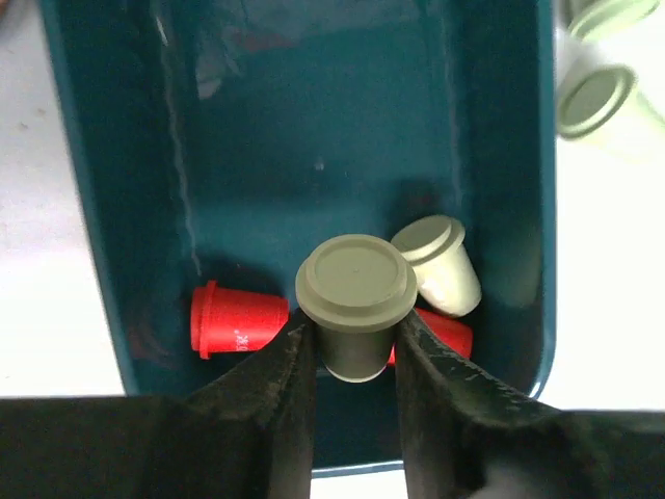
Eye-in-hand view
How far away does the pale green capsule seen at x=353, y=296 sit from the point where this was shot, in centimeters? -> 10.9 centimeters
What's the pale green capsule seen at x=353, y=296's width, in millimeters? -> 32 millimeters
